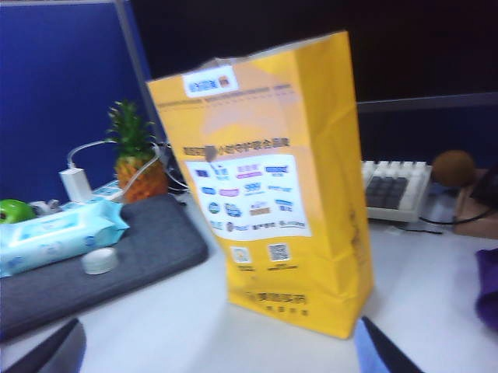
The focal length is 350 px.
The gap from the gripper tips to the bag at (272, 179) is around 0.219 m.
